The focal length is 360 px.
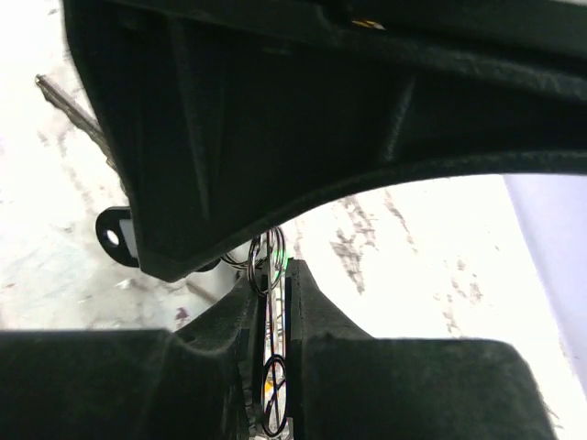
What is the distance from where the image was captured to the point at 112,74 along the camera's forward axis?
0.070m

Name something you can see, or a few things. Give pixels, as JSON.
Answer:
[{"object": "black tag", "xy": [115, 236]}]

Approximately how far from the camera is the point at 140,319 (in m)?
0.250

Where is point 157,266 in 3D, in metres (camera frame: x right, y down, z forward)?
(-0.038, 0.012, 0.099)

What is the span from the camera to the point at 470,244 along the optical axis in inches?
18.09

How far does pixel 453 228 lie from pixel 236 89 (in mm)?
439

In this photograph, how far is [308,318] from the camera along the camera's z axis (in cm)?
8.5

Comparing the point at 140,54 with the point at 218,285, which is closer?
the point at 140,54

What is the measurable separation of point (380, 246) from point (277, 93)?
334mm

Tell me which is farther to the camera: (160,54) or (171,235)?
(171,235)

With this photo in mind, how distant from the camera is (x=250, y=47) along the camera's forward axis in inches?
2.38

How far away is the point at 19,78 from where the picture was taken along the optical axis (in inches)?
9.98

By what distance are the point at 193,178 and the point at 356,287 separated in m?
0.291

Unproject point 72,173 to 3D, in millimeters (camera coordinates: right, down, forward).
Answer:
(-159, -35, 254)

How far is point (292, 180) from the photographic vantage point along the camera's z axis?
0.234 feet

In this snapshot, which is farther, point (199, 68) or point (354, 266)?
point (354, 266)

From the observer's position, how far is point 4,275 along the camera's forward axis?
0.220 m
